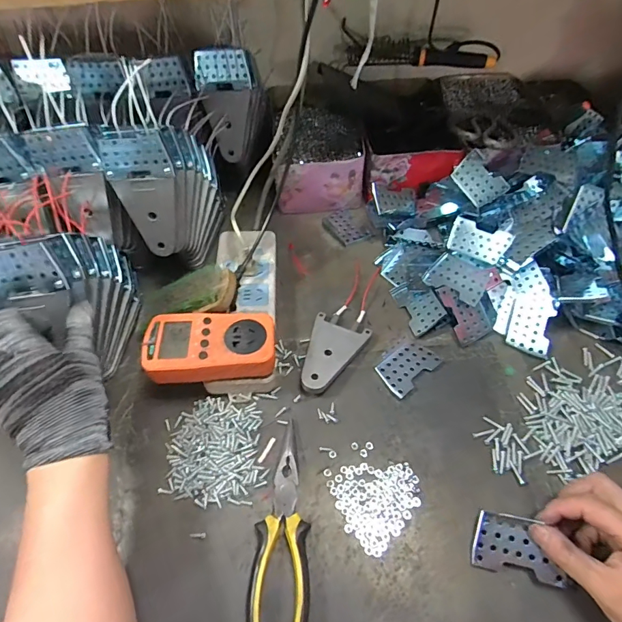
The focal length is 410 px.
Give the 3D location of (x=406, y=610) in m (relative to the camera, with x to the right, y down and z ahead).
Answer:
(0.079, 0.247, 0.338)

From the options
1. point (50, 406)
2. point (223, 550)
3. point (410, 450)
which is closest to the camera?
point (50, 406)

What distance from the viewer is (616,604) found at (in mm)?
294

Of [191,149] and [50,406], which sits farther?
[191,149]

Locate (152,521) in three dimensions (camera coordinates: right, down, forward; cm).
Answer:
(-14.7, 19.5, 37.9)

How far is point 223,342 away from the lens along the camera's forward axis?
0.406m

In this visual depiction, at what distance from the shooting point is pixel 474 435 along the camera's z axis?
0.420m

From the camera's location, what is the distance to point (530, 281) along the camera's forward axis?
0.493 metres

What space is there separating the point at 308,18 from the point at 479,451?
1.448ft

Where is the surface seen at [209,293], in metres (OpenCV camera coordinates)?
(-0.105, -0.018, 0.422)

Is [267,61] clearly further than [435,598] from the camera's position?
Yes

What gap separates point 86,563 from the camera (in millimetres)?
277

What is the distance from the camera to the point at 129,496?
39.4 centimetres

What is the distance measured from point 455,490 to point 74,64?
64.2 cm

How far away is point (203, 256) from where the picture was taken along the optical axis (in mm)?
565

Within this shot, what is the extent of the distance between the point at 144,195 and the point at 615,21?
723mm

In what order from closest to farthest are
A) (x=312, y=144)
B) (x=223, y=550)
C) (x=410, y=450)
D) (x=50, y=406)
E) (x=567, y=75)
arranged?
(x=50, y=406), (x=223, y=550), (x=410, y=450), (x=312, y=144), (x=567, y=75)

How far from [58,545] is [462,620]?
0.314m

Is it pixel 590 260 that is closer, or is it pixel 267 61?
pixel 590 260

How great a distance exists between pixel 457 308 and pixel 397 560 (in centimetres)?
27.4

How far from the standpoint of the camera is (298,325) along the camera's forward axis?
19.94 inches

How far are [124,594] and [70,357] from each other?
0.181 metres

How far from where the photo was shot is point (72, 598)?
26.2 centimetres
